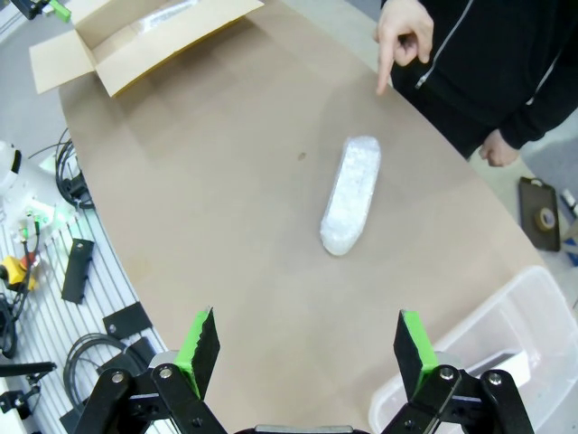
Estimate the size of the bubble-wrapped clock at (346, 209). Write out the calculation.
True size: about 18.5 cm
Endpoints: (333, 255), (369, 135)
Size in pixels = sqrt((369 - 333)^2 + (255 - 135)^2) = 125 px
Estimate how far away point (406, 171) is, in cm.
52.8
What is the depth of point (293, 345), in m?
0.451
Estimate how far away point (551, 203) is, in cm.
147.1
